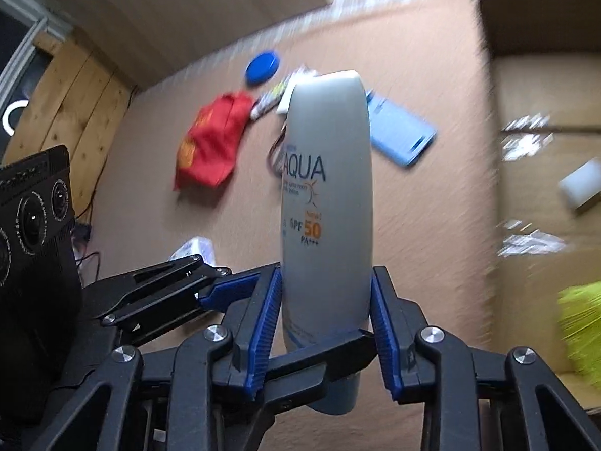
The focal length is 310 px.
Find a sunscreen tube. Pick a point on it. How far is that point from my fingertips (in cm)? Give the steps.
Where the fingertips would meet: at (324, 279), depth ≈ 12.9 cm
Sunscreen tube: at (325, 218), depth ≈ 10.3 cm
Ahead = object depth - fingertip depth = 10.3 - 12.9 = -2.6 cm
Right of the fingertips ≈ 0.0 cm
Down from the fingertips ≈ -2.8 cm
Distance = √(ahead² + right² + down²) = √((-2.6)² + 0.0² + (-2.8)²) = 3.8 cm
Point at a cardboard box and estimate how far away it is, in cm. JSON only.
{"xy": [574, 127], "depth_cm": 16.5}
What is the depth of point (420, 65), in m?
0.260
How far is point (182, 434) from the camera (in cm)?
4.4
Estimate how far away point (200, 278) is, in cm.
14.2
